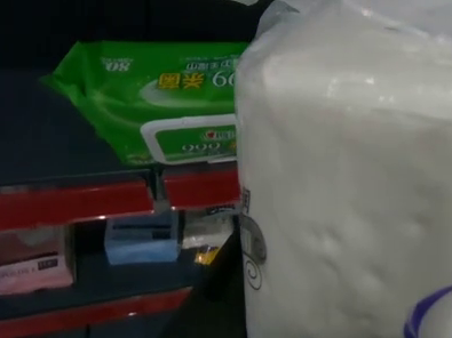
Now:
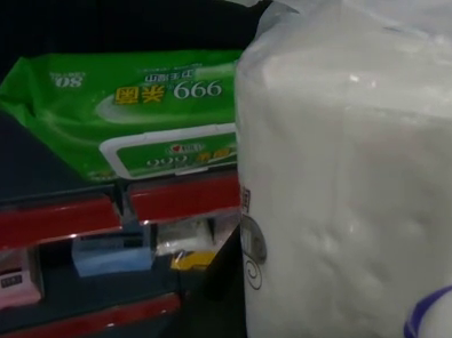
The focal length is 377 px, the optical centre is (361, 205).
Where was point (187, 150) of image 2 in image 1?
[220, 137]
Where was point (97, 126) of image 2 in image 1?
[141, 107]
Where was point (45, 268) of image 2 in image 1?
[79, 254]
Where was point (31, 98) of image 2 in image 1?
[83, 79]
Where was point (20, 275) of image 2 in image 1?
[55, 259]
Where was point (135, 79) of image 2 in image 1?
[177, 66]
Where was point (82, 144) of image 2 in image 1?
[126, 125]
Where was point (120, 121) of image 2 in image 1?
[162, 104]
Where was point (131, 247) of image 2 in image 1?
[159, 238]
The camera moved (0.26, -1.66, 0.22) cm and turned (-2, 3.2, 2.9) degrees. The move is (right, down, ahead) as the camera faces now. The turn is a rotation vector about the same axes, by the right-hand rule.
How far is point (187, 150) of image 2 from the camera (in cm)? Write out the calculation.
In image 1: (220, 137)
Lens distortion: small
Without the rotation = (220, 137) rotated by (2, -3.2, -2.9) degrees = (191, 130)
Disparity in y = 130 − 150 = -20 px
Pixels from centre = 130 − 205 = -75 px
Depth = (focal length × move down − pixels from centre × move ahead) / disparity = (377 × (-1.66) − (-75) × 0.22) / (-20) = (-625.82 − (-16.5)) / (-20) = -609.32 / (-20) = 30.5 cm
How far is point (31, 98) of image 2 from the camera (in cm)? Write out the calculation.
In image 1: (83, 79)
Lens distortion: small
Without the rotation = (83, 79) rotated by (2, -3.2, -2.9) degrees = (39, 74)
Disparity in y = 74 − 98 = -24 px
Pixels from centre = 74 − 205 = -131 px
Depth = (focal length × move down − pixels from centre × move ahead) / disparity = (377 × (-1.66) − (-131) × 0.22) / (-24) = (-625.82 − (-28.82)) / (-24) = -597 / (-24) = 24.9 cm
